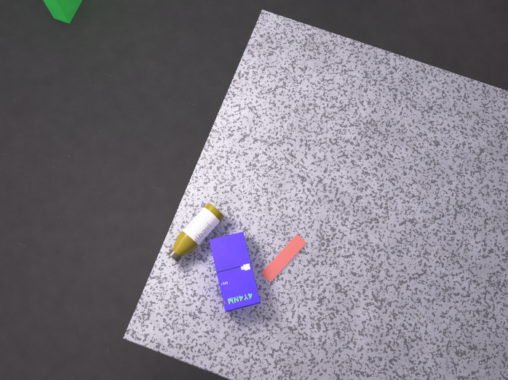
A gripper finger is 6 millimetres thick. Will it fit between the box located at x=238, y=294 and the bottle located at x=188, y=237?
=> yes
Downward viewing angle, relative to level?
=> ~74°
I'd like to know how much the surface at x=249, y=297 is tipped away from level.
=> ~0°
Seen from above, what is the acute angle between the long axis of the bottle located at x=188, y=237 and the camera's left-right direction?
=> ~49°
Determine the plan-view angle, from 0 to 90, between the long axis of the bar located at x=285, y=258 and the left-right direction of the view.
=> ~47°
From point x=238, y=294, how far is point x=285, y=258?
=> ~143 millimetres
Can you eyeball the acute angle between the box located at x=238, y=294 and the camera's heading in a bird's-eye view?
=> ~17°
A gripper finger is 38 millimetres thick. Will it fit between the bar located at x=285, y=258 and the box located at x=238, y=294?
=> no
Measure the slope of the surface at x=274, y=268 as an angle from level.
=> ~0°
